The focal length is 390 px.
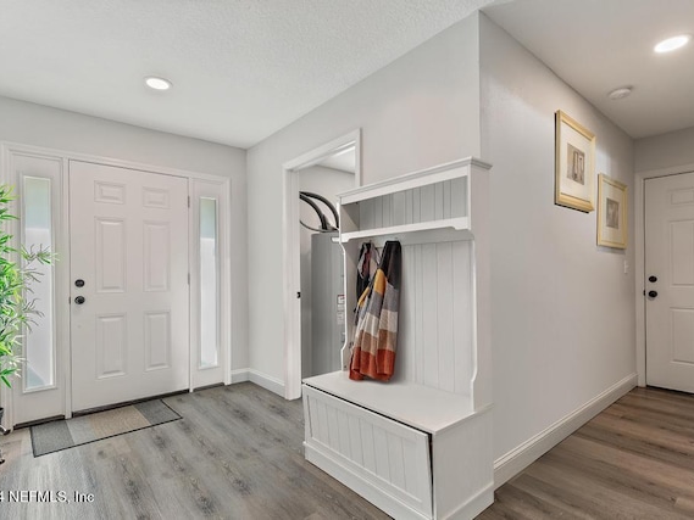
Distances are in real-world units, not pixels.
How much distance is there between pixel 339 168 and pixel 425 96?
2602mm

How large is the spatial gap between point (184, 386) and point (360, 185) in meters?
2.53

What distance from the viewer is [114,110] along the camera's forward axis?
3.10 metres

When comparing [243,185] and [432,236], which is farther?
[243,185]

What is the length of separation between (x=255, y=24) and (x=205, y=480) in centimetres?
245

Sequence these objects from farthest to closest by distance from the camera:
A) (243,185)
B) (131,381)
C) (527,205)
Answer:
(243,185) → (131,381) → (527,205)

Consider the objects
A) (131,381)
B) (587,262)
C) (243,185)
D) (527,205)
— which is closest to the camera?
(527,205)

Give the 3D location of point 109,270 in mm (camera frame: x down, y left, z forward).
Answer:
(91, 1978, 3261)

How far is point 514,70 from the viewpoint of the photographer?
216 centimetres

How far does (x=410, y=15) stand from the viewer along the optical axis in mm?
1971

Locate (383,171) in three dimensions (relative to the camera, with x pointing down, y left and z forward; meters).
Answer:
(-0.55, -0.23, 2.44)

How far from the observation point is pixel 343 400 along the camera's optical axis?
2027 millimetres

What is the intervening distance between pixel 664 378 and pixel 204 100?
15.4 ft

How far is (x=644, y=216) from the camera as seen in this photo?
374 cm

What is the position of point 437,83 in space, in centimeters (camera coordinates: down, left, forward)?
(-96, -49, 213)

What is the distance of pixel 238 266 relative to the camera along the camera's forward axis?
3.97 m

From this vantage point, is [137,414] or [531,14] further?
[137,414]

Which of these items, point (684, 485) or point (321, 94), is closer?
point (684, 485)

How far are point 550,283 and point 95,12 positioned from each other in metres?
2.89

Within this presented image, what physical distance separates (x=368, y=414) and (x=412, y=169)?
1.33 metres

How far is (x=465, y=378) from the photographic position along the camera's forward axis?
1.97m

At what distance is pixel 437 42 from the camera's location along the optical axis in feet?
7.00

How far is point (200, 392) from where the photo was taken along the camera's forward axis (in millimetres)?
3635
